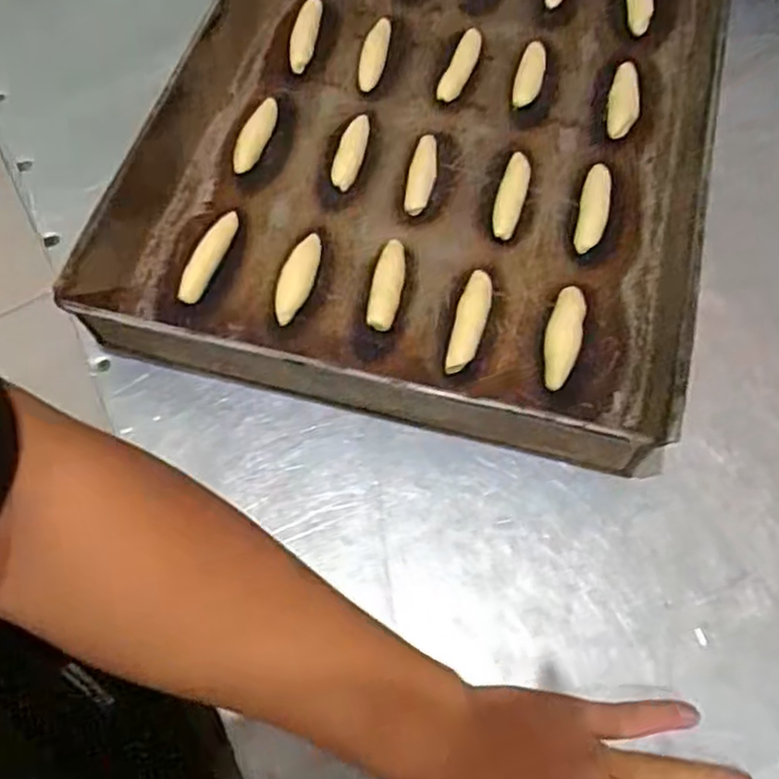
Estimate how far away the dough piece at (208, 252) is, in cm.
48.9
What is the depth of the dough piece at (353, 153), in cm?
52.5
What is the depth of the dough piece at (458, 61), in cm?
55.8
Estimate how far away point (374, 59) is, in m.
0.561
